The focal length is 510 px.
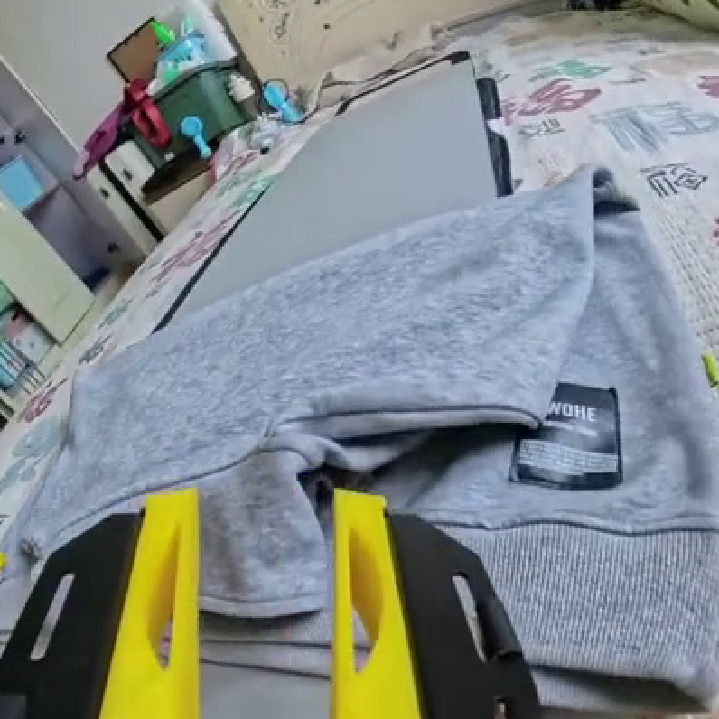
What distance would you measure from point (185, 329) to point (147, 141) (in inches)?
108.38

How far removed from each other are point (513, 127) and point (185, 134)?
8.059 feet

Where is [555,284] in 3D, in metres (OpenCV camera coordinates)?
(0.174, -0.072, 0.456)

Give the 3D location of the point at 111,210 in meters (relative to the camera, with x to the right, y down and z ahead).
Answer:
(-1.533, -1.044, 3.069)

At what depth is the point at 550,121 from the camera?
886 millimetres

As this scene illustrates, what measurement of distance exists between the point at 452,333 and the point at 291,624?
0.876 ft

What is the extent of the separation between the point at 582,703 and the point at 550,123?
35.98 inches

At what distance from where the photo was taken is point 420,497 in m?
0.333

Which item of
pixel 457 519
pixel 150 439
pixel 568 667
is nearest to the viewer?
pixel 568 667

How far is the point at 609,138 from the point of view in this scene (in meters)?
0.742

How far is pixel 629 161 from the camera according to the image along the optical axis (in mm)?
659

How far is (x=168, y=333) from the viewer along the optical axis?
69.1 centimetres

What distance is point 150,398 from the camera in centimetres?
59.3

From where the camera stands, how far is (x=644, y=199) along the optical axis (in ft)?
1.872

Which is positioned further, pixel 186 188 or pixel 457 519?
pixel 186 188

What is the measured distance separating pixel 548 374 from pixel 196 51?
3.068 metres

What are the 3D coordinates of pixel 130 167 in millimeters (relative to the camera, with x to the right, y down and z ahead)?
(-1315, -1251, 2910)

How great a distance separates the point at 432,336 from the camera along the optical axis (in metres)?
0.441

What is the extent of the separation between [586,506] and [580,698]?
111mm

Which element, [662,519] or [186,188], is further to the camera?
[186,188]

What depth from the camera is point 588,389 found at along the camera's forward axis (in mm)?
380

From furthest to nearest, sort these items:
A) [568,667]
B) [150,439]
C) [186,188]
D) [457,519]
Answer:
[186,188] → [150,439] → [457,519] → [568,667]

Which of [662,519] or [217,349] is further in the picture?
[217,349]
